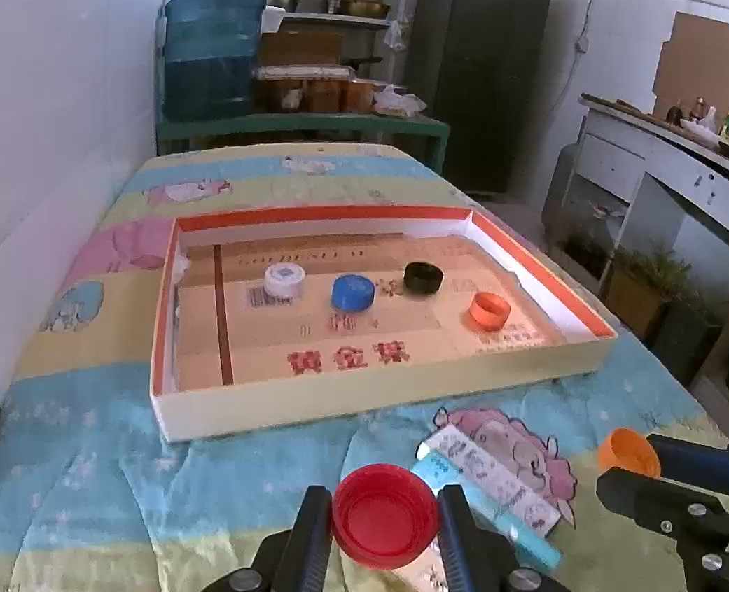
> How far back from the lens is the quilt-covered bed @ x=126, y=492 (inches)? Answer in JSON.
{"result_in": 6.5}
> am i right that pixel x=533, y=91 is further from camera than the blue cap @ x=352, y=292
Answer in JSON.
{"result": true}
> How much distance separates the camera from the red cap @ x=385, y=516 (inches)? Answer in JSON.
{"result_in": 4.2}
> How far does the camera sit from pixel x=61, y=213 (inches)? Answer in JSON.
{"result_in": 13.3}
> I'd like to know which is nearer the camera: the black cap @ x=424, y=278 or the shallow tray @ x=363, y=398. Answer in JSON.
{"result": "shallow tray"}
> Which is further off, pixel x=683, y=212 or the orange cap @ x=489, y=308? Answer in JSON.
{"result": "pixel x=683, y=212"}
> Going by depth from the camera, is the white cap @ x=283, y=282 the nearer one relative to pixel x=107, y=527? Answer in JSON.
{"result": false}
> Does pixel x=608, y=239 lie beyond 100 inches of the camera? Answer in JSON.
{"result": false}
